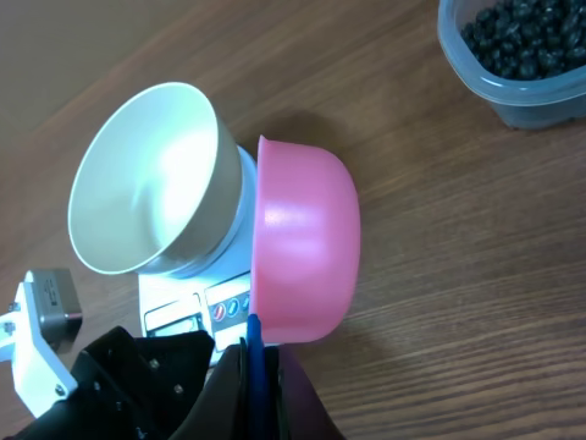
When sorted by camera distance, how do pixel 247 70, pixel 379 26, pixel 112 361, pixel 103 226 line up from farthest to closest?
pixel 247 70, pixel 379 26, pixel 103 226, pixel 112 361

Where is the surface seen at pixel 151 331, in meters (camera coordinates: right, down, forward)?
(-0.130, 0.103, 0.354)

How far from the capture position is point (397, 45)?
1.180 feet

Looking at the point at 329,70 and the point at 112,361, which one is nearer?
the point at 112,361

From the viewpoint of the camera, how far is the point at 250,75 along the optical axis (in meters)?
0.436

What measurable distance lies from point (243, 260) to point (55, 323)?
0.154m

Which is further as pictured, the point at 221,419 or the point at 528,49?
the point at 528,49

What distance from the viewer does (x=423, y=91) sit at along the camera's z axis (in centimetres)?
33.3

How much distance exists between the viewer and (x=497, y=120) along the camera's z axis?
0.980ft

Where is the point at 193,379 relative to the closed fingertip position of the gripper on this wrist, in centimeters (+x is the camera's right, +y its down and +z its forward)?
(-5.4, 6.4, 14.5)

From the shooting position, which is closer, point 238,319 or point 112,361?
point 112,361

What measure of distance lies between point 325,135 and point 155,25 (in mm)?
355

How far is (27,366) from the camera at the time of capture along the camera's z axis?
0.198 m

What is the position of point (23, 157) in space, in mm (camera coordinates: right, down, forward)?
(-461, -108, 637)

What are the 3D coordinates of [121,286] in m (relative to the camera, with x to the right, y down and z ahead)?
(-0.190, 0.074, 0.423)

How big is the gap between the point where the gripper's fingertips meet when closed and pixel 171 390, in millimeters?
148

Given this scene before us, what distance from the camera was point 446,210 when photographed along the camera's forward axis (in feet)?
0.965

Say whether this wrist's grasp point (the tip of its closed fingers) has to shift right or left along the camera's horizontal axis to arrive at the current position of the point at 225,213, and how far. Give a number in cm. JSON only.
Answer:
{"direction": "left", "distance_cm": 4.4}

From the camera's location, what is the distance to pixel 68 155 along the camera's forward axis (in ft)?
1.858

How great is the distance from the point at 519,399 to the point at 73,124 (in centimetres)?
64.2

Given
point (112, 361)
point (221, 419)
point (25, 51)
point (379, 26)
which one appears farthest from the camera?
point (25, 51)

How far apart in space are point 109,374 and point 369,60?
0.329 m

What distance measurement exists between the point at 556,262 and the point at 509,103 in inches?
4.02

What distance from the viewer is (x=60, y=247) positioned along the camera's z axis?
0.503m

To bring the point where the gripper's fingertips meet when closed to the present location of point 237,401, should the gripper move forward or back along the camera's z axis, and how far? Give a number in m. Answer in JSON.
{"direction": "back", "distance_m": 0.029}

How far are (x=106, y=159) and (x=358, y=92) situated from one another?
0.792 ft

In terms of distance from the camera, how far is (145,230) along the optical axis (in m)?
0.370
